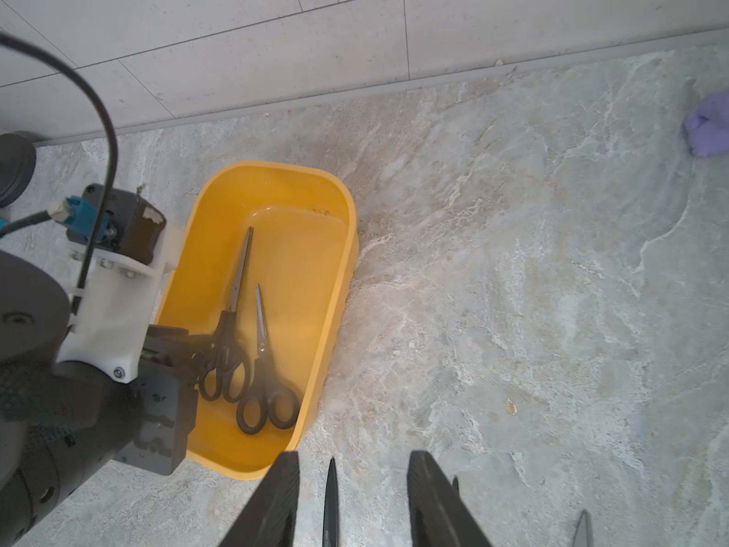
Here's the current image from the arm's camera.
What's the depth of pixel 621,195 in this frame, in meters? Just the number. 0.281
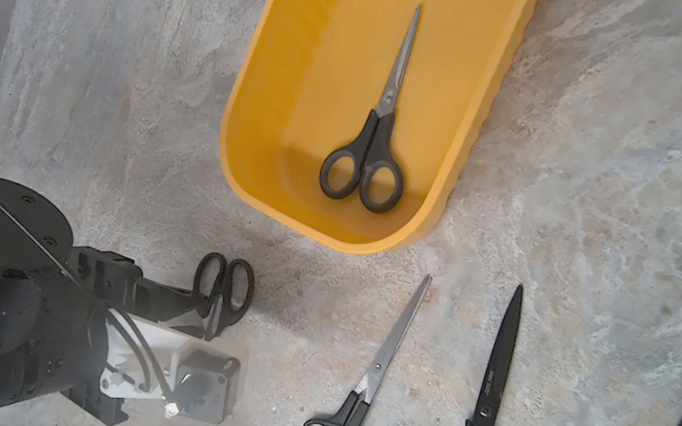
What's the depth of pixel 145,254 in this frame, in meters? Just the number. 0.471
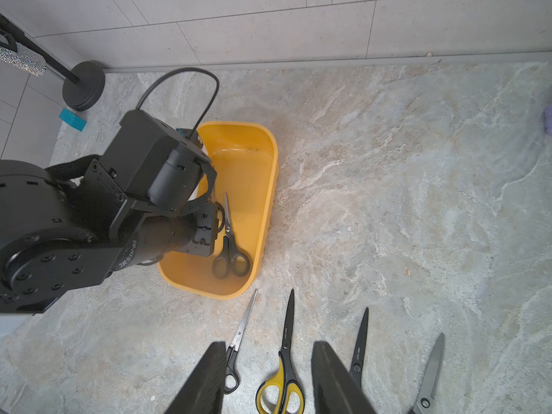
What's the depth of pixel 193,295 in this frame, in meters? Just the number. 0.399
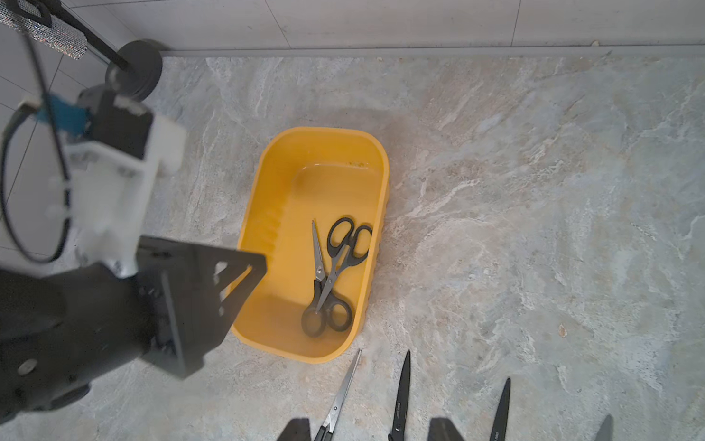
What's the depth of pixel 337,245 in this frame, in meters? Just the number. 0.421
